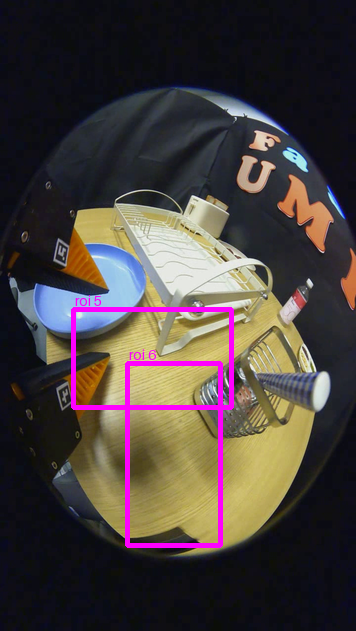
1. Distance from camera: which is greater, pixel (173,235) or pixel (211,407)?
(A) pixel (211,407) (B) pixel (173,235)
(B)
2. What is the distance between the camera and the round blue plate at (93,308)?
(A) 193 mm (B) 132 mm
(A)
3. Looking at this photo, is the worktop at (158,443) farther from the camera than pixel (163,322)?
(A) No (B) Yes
(A)
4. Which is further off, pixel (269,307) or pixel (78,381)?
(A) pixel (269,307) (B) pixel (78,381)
(A)
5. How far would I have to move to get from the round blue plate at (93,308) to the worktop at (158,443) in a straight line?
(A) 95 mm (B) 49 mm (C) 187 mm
(C)
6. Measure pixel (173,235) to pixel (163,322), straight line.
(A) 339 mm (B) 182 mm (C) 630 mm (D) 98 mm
(A)
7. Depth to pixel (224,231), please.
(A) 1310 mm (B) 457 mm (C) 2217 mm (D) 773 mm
(D)
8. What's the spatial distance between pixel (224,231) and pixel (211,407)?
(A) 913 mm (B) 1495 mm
(A)
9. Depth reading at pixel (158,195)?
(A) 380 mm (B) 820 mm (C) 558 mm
(B)
